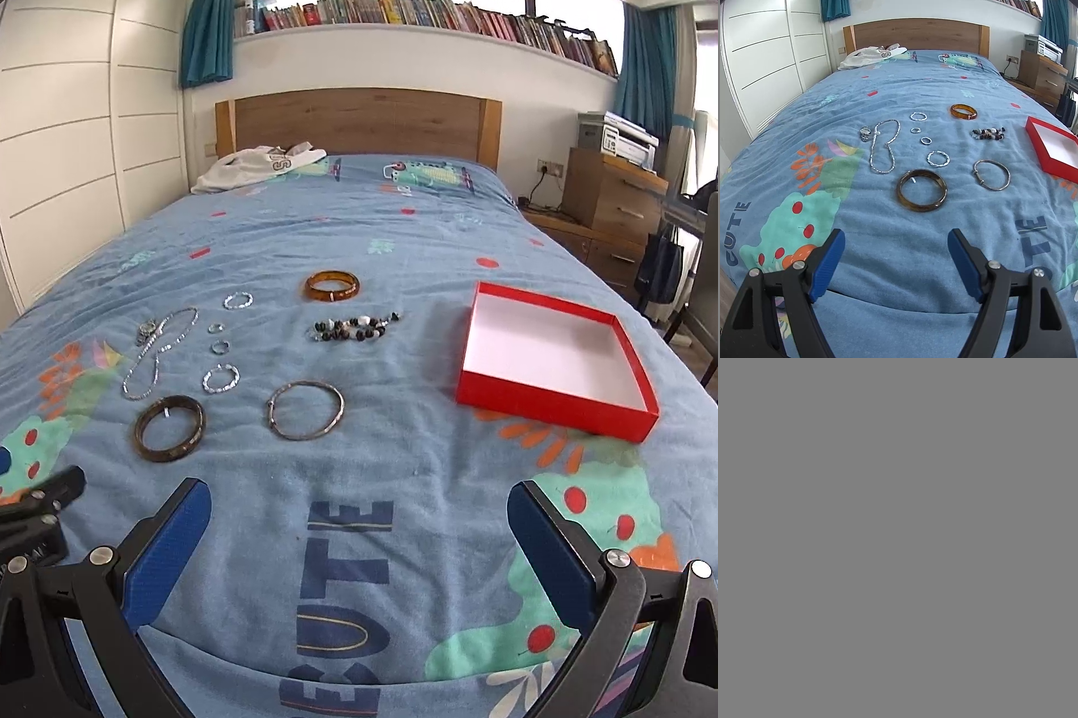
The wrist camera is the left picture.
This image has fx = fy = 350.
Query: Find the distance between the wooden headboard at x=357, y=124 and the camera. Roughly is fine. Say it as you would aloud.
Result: one hundred fifty-six centimetres
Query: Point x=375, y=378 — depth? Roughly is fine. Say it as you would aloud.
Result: thirty-three centimetres
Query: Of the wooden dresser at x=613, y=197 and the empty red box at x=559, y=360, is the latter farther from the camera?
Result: no
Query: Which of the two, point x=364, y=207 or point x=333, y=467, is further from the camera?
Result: point x=364, y=207
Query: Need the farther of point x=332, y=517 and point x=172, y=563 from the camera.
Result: point x=332, y=517
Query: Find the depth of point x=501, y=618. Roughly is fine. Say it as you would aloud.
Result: sixteen centimetres
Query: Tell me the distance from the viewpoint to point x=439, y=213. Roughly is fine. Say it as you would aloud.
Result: ninety-two centimetres
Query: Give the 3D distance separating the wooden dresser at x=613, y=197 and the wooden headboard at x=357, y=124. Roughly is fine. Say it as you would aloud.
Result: one hundred thirty-eight centimetres
